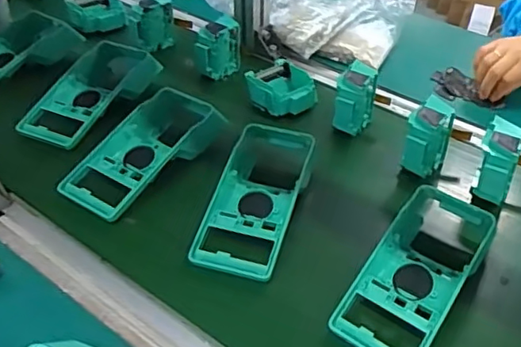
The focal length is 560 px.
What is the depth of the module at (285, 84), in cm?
75.3
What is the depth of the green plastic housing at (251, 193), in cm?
57.6
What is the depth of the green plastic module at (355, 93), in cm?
71.2
